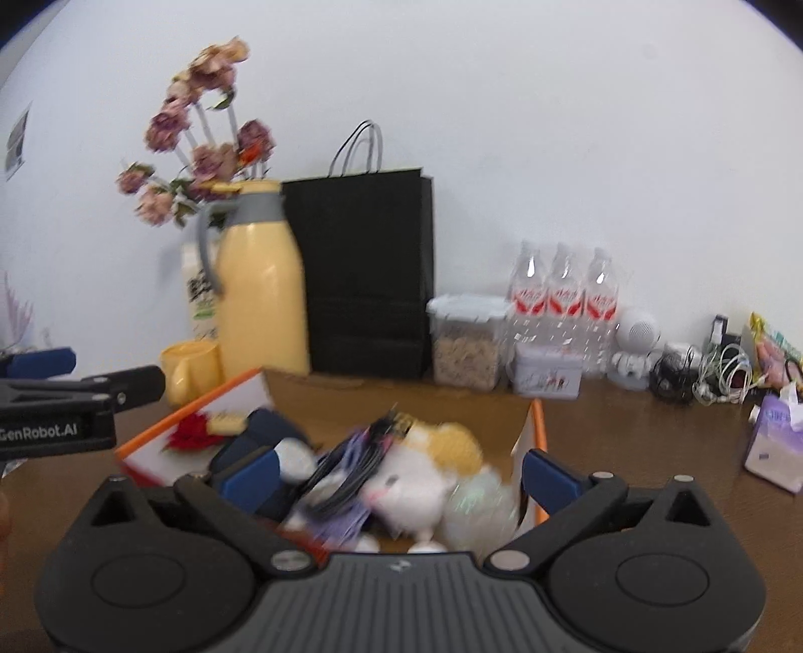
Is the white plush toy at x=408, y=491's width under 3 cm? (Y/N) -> N
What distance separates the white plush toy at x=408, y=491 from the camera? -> It's roughly 24.7 cm from the lens.
